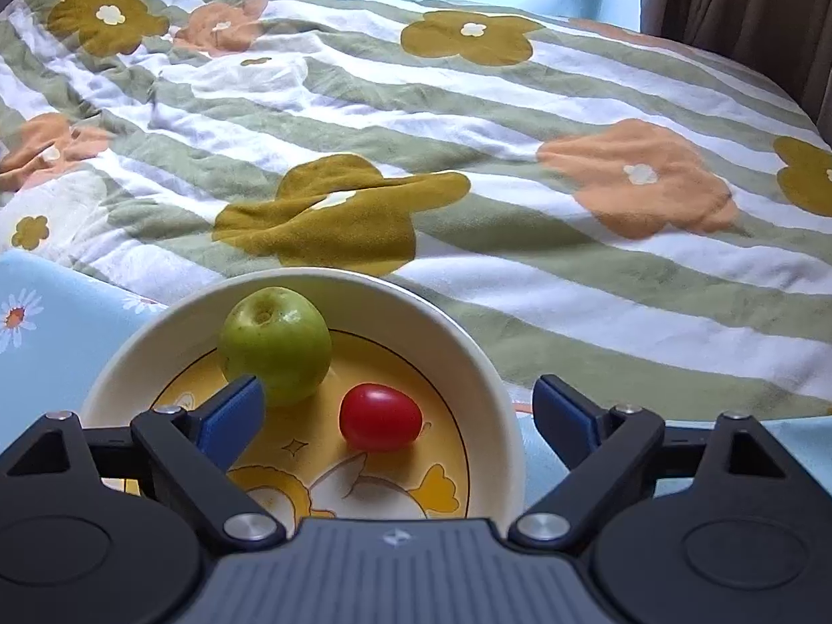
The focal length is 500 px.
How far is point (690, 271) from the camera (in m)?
0.501
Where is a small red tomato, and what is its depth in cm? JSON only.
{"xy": [380, 417], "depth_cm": 20.2}
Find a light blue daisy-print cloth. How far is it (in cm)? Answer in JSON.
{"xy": [7, 335], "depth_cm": 26.9}
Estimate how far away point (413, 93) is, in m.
0.773
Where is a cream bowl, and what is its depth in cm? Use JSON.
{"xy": [475, 362], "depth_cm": 20.8}
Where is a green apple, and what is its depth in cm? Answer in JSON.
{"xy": [276, 345], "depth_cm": 20.2}
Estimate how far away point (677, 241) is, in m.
0.533
